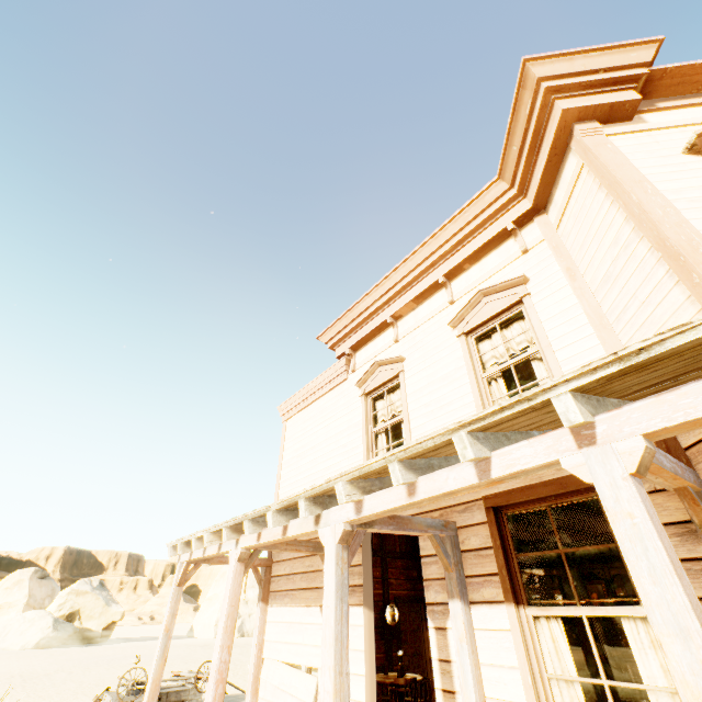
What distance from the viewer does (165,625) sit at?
6.23 meters

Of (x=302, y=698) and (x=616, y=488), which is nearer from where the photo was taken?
(x=616, y=488)

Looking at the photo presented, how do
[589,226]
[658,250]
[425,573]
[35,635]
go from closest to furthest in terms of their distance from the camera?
1. [658,250]
2. [589,226]
3. [425,573]
4. [35,635]

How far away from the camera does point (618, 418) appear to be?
76.7 inches

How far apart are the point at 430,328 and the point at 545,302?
6.83ft

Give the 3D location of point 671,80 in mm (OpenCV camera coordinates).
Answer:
(4038, -3403, 4418)

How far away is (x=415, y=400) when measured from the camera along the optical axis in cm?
611

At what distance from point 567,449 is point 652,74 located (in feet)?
17.2

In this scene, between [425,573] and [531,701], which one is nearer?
[531,701]

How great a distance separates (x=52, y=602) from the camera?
3250 cm

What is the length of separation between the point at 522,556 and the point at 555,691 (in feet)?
3.74

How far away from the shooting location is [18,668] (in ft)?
57.8

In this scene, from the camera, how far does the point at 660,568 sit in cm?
161

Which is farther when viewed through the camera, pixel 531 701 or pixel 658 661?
pixel 531 701

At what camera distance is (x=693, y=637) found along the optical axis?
146 centimetres

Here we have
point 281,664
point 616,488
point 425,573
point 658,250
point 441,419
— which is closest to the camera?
point 616,488

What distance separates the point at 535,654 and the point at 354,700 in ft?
9.55

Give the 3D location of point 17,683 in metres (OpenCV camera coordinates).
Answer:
(-13.21, 13.17, 13.88)

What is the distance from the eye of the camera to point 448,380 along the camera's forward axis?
5.68 metres

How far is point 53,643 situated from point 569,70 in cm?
4299

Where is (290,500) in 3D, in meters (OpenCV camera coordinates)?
(-0.68, 1.67, 3.92)

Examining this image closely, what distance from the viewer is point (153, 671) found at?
5.89 metres

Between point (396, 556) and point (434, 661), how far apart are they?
238 inches
